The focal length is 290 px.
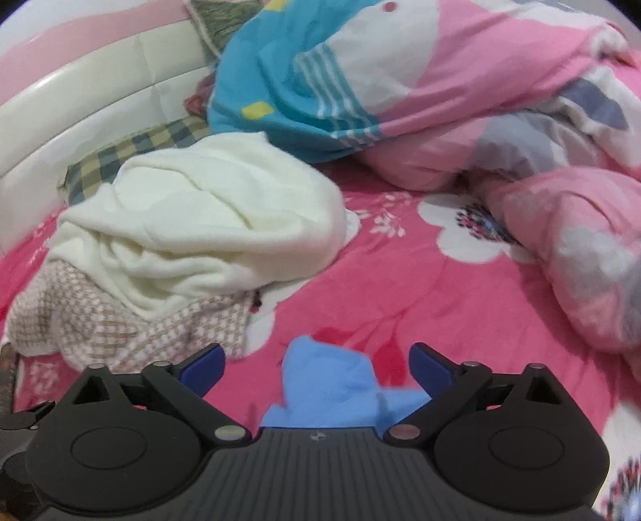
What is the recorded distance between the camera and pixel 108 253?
0.285 metres

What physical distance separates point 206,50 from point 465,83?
33.63 inches

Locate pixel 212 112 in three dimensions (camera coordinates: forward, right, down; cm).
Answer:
(51.0, -21.0, -32.4)

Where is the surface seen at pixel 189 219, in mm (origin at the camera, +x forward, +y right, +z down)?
(286, -132, -58)

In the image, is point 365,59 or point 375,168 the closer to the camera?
point 365,59

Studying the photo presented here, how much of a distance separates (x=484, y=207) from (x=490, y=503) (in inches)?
19.83

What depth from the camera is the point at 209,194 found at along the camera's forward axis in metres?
0.318

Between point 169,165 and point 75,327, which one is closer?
point 75,327

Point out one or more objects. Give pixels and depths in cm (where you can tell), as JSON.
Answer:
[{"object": "bed", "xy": [400, 289], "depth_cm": 34.7}, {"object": "headboard", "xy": [79, 108]}, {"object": "cream knit", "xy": [208, 216], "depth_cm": 29.7}, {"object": "quilt", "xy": [421, 79], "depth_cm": 31.5}]

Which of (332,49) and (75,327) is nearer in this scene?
(75,327)

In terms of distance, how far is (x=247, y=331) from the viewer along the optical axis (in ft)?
1.038

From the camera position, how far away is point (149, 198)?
304 mm

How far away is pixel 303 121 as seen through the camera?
0.440 meters

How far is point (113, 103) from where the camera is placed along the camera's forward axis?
2.059ft

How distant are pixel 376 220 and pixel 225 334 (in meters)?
0.273

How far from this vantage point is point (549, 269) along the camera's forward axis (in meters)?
0.277

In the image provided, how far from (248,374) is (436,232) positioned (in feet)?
1.035

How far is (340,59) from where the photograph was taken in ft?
1.155
